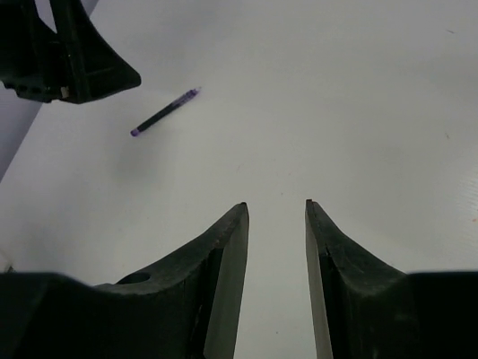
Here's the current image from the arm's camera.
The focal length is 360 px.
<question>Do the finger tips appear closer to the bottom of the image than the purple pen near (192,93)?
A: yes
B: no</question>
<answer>A</answer>
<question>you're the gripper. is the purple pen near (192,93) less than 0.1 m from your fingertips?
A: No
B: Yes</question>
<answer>A</answer>
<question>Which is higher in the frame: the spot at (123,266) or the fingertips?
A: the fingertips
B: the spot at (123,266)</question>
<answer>A</answer>
